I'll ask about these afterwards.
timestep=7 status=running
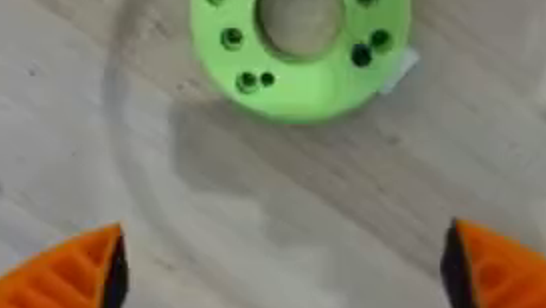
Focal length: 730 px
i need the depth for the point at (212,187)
Approximately 347 mm
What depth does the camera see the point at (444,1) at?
Approximately 316 mm
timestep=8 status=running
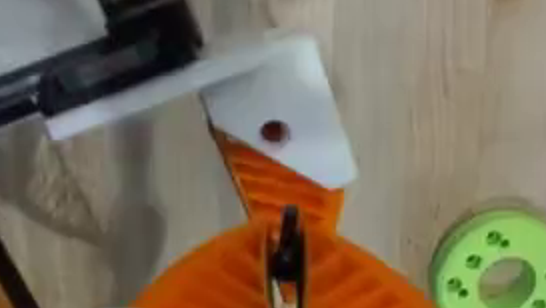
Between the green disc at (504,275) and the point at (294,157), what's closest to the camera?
The point at (294,157)
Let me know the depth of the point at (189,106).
Approximately 421 mm
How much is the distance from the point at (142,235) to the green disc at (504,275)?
Approximately 234 mm
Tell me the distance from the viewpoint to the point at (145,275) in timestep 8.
Approximately 449 mm
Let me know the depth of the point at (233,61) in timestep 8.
Approximately 222 mm
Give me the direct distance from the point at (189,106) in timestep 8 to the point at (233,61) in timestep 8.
Approximately 201 mm
